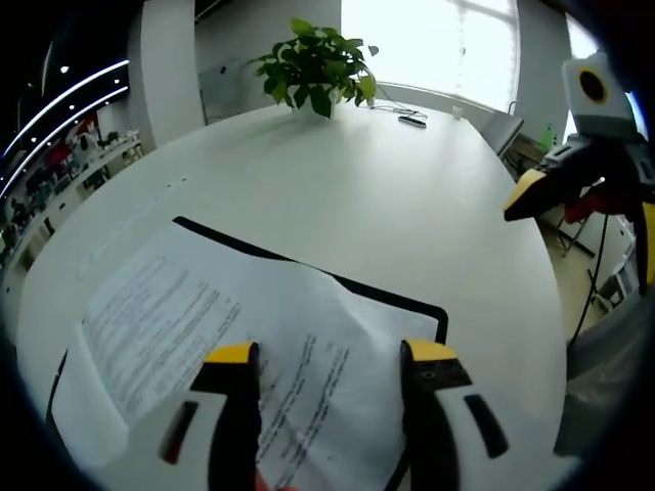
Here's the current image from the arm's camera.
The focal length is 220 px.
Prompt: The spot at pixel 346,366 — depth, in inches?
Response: 4.3 in

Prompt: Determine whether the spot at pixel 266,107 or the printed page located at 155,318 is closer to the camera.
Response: the printed page located at 155,318

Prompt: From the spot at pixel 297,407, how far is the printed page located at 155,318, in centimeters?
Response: 13.0 cm

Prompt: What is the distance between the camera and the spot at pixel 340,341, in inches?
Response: 4.7 in

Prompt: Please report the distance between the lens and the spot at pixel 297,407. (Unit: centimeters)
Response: 9.1 cm

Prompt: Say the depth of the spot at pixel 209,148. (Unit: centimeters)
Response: 46.1 cm

